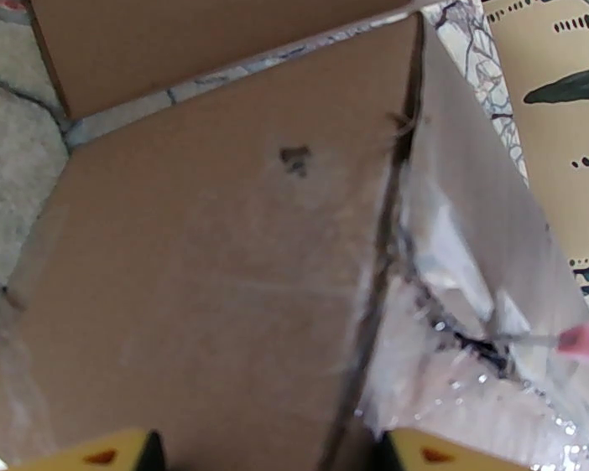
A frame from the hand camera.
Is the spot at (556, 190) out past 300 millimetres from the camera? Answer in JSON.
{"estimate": true}
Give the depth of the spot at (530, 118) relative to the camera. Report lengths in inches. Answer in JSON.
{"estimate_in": 28.7}
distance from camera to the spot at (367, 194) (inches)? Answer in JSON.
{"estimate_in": 4.1}
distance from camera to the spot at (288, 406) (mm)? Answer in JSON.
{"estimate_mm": 90}
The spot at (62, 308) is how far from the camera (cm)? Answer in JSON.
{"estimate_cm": 15.6}
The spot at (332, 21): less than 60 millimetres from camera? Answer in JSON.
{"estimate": false}
